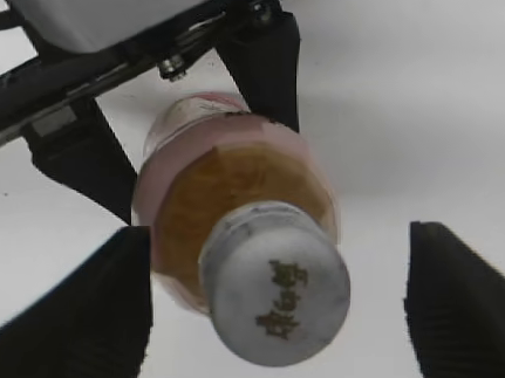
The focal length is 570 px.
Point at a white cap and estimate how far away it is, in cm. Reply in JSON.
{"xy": [275, 277], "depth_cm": 11.2}
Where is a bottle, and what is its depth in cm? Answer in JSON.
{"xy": [233, 198], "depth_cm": 14.6}
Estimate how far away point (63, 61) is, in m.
0.173
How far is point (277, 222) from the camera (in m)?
0.117
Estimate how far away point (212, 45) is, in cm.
20.0
